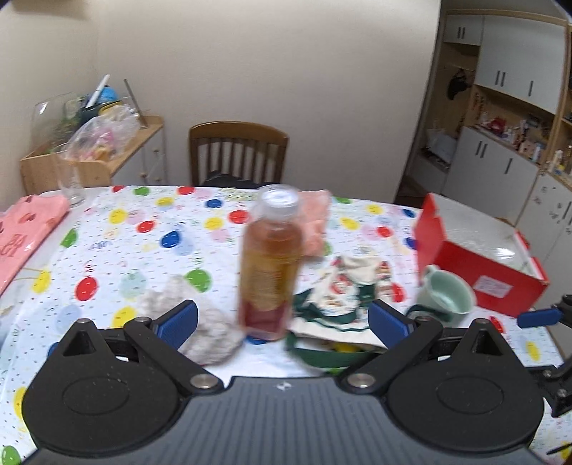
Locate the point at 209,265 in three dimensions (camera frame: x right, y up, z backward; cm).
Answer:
(-11.8, -4.4, -41.6)

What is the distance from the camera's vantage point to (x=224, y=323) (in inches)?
11.20

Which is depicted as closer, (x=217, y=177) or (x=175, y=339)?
(x=175, y=339)

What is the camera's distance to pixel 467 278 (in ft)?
1.249

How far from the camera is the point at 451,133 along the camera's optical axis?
7.822 feet

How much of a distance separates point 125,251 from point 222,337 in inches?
10.44

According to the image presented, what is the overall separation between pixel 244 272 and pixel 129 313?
0.625 feet

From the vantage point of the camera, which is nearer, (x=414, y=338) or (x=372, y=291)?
(x=414, y=338)

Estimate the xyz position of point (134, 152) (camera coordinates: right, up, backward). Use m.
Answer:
(-0.487, 0.281, -0.748)

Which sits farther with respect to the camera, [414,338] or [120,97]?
[120,97]

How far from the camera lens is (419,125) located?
8.733 feet

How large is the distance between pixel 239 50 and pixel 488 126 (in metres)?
2.455

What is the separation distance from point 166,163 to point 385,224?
104.8 centimetres

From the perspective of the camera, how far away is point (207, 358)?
26.3cm

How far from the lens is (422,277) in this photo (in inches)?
16.89

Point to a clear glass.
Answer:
(72, 179)

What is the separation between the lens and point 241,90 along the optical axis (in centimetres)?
103.7

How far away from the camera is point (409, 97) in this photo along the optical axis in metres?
1.135
